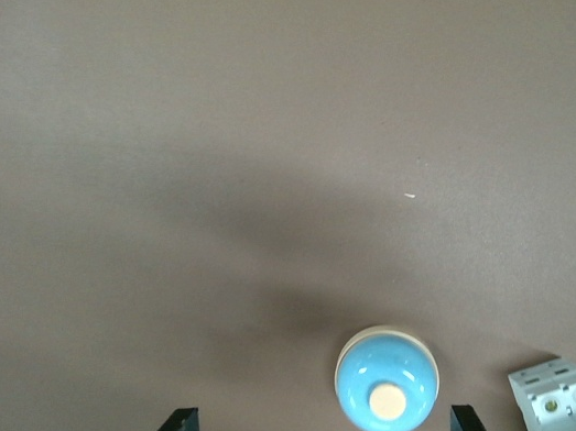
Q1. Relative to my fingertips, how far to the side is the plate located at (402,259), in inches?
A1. This image doesn't seem to have a plate in it.

